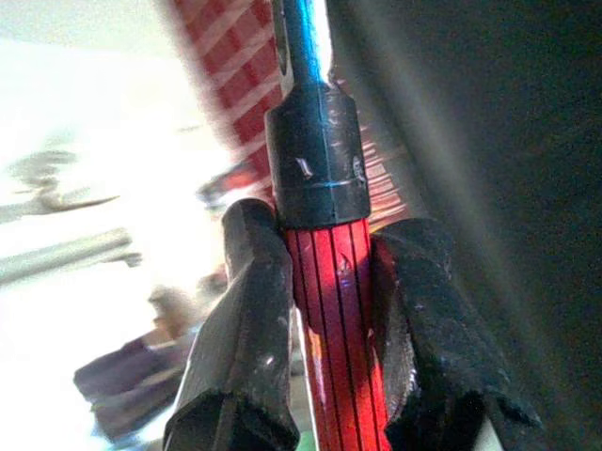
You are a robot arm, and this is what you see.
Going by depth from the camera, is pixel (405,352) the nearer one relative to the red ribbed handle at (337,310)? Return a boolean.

true

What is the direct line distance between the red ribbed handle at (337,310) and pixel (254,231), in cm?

Around 2.5 cm.

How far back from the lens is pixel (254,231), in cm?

That's 8.5 cm.

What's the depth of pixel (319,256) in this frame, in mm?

Approximately 83 mm.

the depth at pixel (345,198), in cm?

It's about 8.2 cm away.

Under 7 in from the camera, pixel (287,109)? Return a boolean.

true

